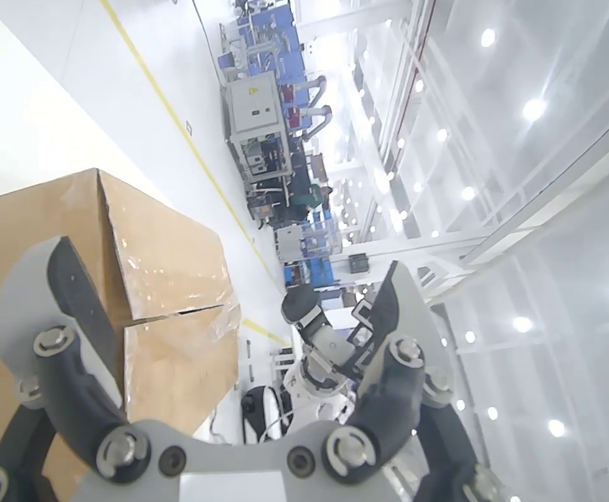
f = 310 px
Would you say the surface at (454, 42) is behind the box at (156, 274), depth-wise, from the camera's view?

Yep.

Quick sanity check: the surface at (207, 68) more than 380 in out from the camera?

Nope.

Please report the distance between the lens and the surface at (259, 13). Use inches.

Around 210.3 in.

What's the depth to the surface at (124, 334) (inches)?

The surface at (124, 334) sits about 7.8 in away.

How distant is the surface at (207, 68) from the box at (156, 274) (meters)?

Just about 4.652 m.

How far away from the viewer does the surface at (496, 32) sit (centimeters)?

Its depth is about 443.3 cm.

